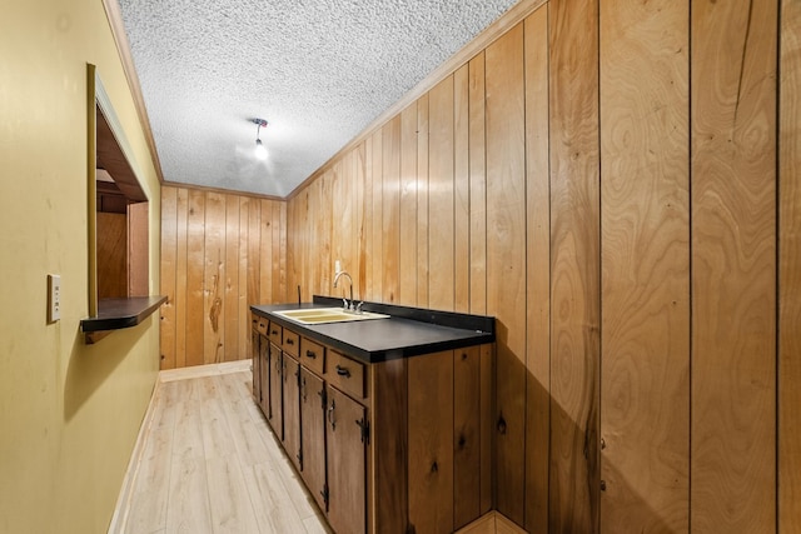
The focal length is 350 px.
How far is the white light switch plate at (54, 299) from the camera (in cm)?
89.5
